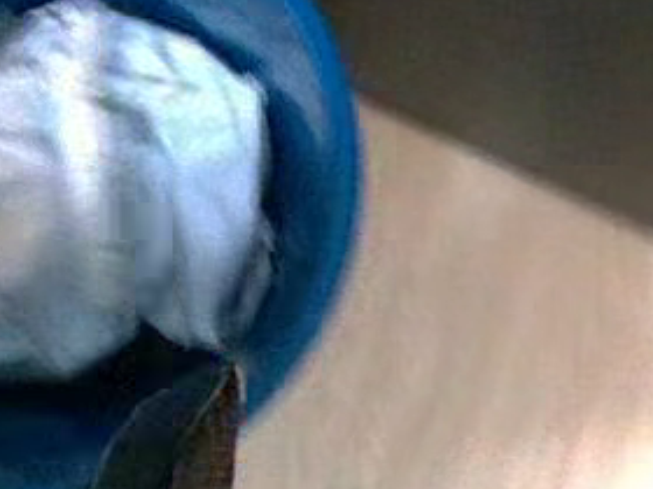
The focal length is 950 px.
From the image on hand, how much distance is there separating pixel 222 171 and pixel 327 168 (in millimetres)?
67

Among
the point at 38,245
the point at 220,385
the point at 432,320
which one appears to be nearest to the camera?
the point at 220,385

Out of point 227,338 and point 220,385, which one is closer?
point 220,385

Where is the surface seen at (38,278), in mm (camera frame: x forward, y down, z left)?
(537, 19, 159)

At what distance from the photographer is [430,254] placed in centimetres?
70.2

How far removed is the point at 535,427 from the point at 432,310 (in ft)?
0.40

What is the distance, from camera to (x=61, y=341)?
55.0 centimetres

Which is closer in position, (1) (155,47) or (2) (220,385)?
(2) (220,385)

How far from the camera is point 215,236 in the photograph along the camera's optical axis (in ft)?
1.82

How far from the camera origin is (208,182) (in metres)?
0.55

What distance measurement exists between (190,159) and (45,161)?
0.258 feet

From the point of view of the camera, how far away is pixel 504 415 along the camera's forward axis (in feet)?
2.31

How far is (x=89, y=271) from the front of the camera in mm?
542

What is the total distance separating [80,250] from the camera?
0.54 meters

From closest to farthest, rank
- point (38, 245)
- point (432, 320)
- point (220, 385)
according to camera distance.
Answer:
point (220, 385) < point (38, 245) < point (432, 320)

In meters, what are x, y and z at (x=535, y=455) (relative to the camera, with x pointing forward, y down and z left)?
(0.701, 0.160, -0.159)

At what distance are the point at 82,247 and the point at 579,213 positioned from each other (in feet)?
1.25

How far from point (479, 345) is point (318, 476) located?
15.4cm

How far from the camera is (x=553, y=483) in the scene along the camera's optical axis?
0.70 metres

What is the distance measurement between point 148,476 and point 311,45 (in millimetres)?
442

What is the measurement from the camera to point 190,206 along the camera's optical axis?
1.786 feet

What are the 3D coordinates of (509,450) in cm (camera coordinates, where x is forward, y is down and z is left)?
(70.0, 15.6, -13.9)

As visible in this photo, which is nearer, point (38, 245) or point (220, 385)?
point (220, 385)
